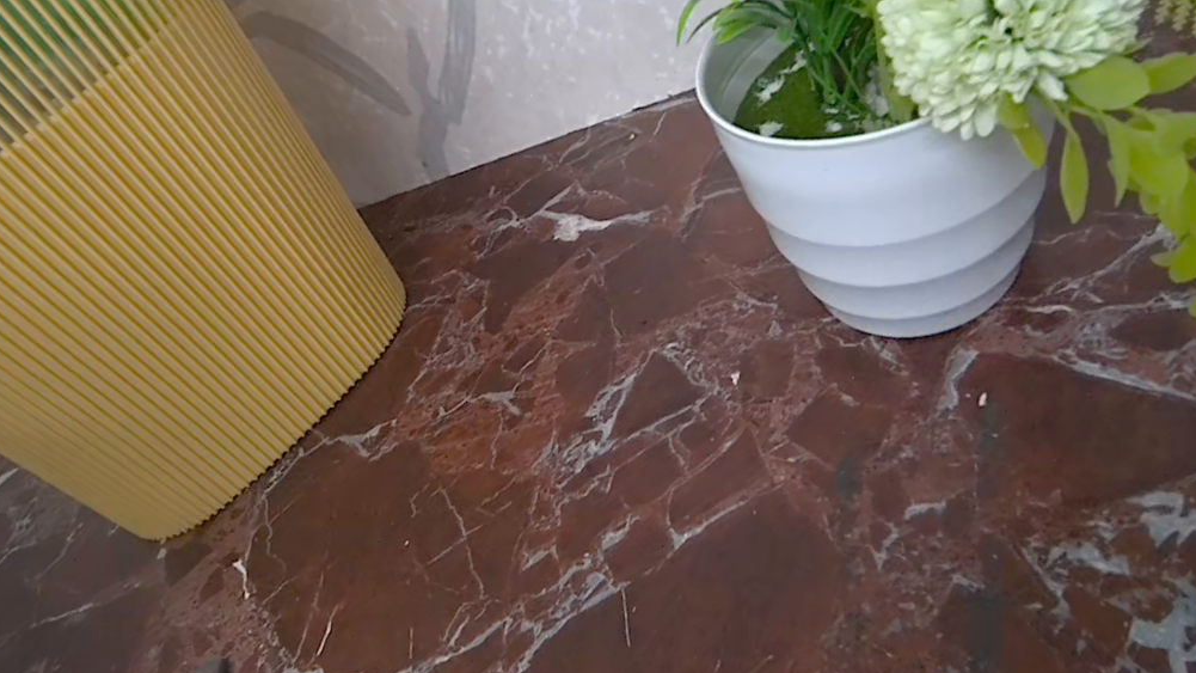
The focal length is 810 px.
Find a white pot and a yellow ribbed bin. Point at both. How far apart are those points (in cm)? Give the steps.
White pot: at (897, 214), depth ≈ 27.5 cm
Yellow ribbed bin: at (29, 184), depth ≈ 34.0 cm
Gap in the image plane ≈ 34.4 cm
Depth gap = 34.0 − 27.5 = 6.5 cm
Distance = √(gap in the image plane² + depth gap²) = √(34.4² + 6.5²) = 35.0 cm
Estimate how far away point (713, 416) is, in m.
0.351
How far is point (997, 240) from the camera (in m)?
0.295
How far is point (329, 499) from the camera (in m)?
0.412
